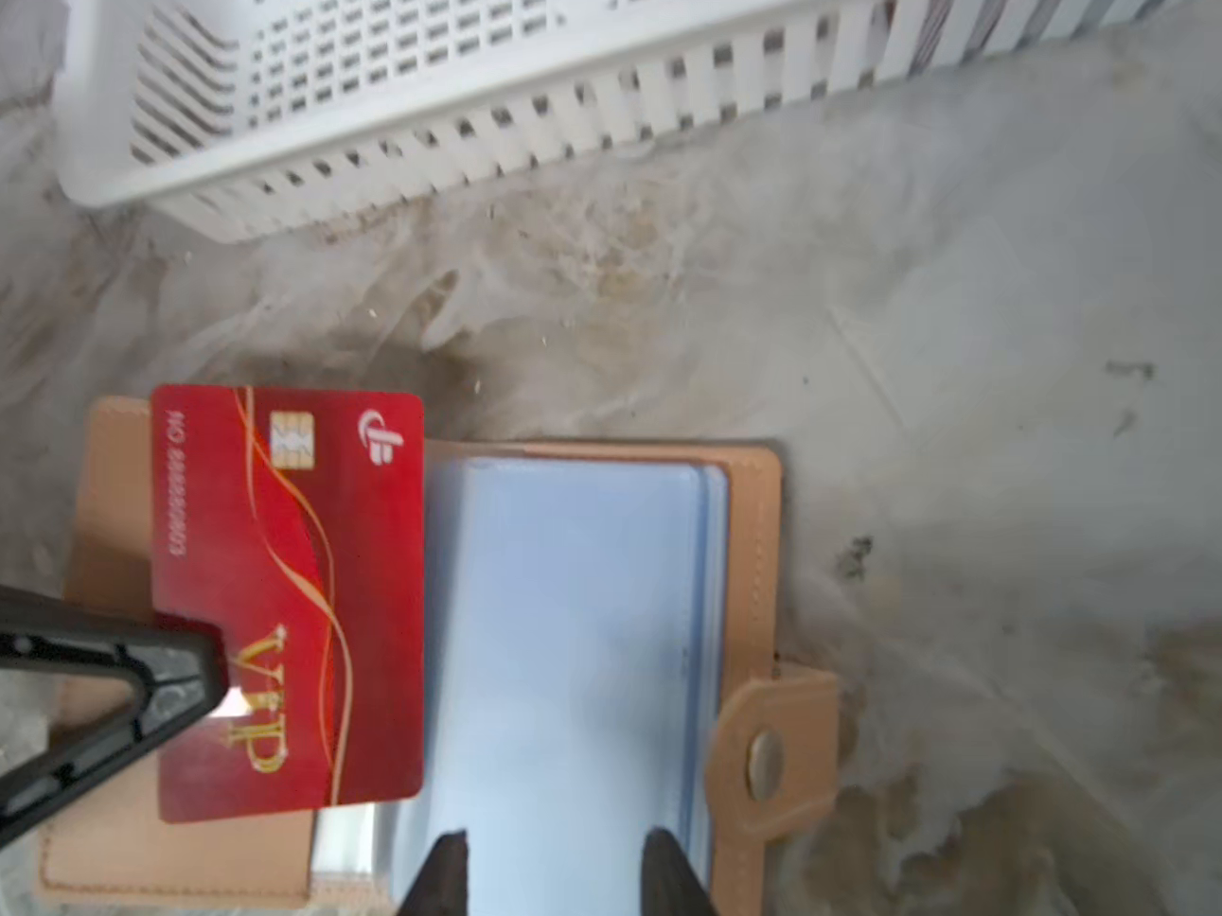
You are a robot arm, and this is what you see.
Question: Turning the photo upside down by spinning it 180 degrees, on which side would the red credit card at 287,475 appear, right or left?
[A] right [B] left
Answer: A

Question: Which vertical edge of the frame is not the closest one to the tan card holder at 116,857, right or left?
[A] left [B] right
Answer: B

